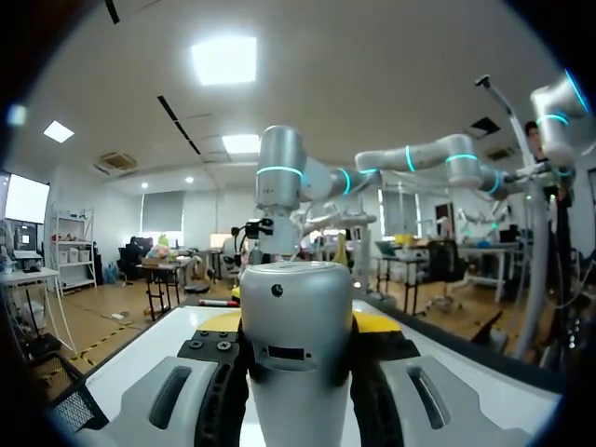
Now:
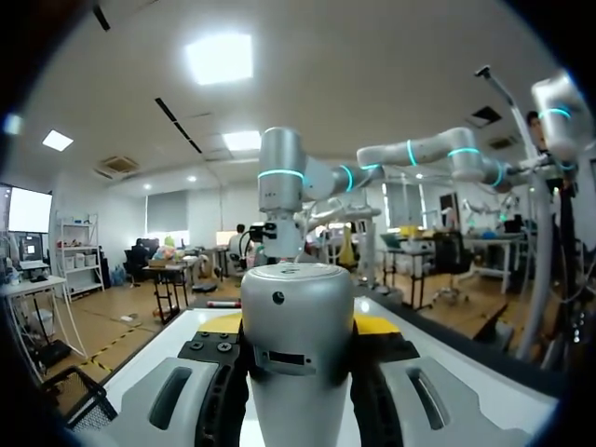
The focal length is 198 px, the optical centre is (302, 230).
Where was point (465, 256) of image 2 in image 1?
[459, 265]
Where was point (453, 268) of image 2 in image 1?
[448, 276]
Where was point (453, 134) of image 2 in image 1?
[451, 140]
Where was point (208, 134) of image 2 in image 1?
[207, 136]
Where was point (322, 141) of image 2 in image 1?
[320, 147]
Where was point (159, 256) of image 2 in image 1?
[153, 255]
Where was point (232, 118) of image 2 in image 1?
[232, 120]
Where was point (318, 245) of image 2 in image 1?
[312, 251]
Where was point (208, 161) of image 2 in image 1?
[206, 163]
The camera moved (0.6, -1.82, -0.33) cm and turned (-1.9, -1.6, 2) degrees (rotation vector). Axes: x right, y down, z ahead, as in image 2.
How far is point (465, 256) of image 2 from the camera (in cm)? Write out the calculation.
In image 1: (459, 265)
Lens distortion: too large to triangulate
Depth by eye ≈ 193.3 cm
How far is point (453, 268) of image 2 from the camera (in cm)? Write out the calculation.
In image 1: (448, 276)
Lens distortion: too large to triangulate
Depth by eye ≈ 198.3 cm
